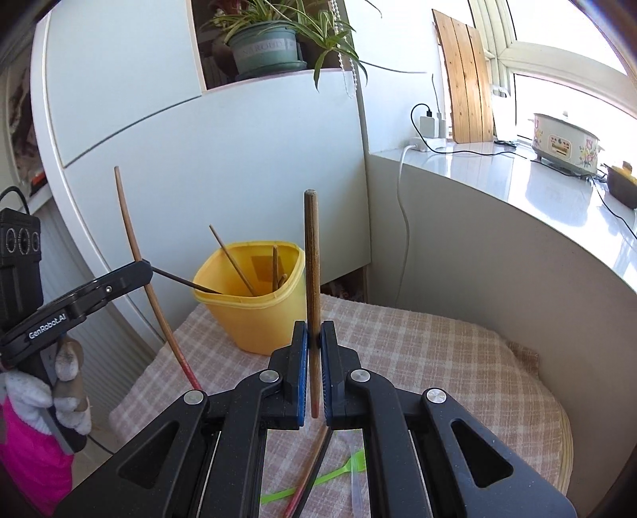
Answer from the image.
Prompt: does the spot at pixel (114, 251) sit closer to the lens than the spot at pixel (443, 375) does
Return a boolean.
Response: False

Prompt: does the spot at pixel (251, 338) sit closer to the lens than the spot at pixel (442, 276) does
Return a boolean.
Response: True

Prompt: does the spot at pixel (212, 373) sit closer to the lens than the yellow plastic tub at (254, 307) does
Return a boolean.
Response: False

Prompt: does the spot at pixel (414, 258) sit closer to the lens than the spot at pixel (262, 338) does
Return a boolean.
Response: False

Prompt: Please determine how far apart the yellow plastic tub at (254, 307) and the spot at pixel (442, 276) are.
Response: Approximately 36.5 centimeters.

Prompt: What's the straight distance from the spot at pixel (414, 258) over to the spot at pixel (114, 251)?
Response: Approximately 63.8 centimeters.

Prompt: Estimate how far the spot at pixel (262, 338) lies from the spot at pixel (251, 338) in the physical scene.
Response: Approximately 1.9 centimeters.

